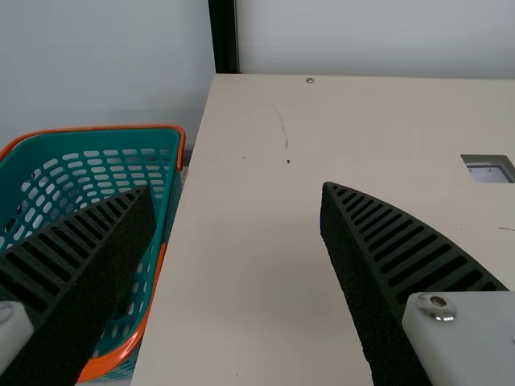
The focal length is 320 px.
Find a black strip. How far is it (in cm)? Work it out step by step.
Pixel: (220, 15)
Edges: (212, 37), (237, 35)
Span in pixels = sqrt((237 - 212)^2 + (37 - 35)^2) = 25 px
Real span ≈ 4.1 cm
Distance from the camera = focal length * real span / span in pixels = 320 * 4.1 / 25 = 52.5 cm
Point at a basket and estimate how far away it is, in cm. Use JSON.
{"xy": [61, 170], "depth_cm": 55.5}
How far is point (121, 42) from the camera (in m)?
0.572
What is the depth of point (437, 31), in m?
0.540
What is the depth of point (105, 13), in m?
0.535
